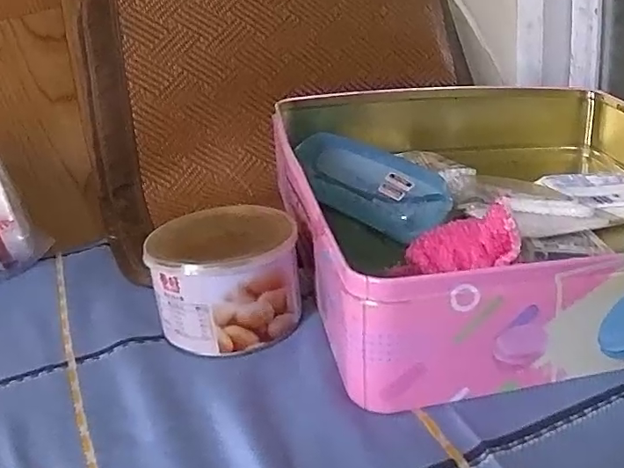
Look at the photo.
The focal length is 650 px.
<question>Where would the pink tin at (500, 332) land, top or bottom, once the image is given a quarter-turn counterclockwise? Return JSON.</question>
<answer>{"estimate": "top"}</answer>
<question>Imagine arms parked at each side of the frame. Which arm, left or right, would need to stretch more to reach the pink knitted cloth at (465, 244)? Return JSON.</question>
<answer>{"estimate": "left"}</answer>
